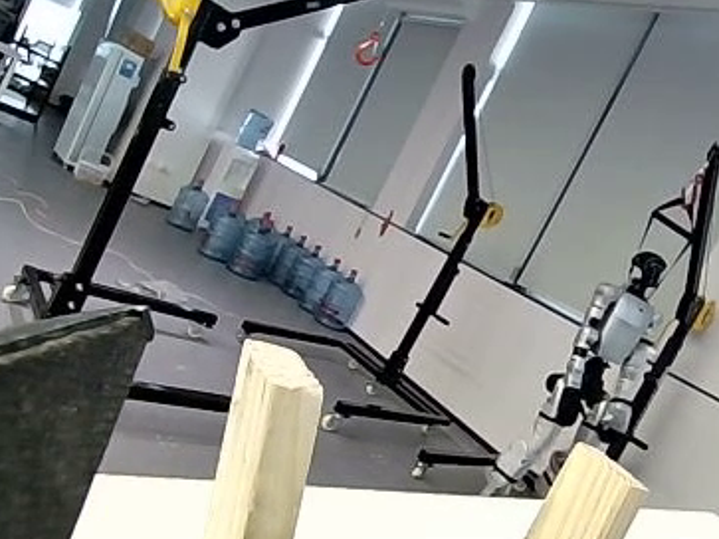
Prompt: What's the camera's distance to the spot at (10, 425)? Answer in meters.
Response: Its depth is about 0.072 m.

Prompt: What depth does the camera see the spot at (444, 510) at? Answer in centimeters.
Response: I'd say 69.4 cm.

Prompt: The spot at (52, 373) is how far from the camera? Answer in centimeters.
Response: Somewhere near 7.9 cm.

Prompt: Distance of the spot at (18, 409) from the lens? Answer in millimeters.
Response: Close to 73 mm.

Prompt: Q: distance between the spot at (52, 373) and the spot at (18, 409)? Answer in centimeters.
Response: Approximately 0.7 cm.

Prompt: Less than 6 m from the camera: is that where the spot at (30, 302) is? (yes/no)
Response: yes

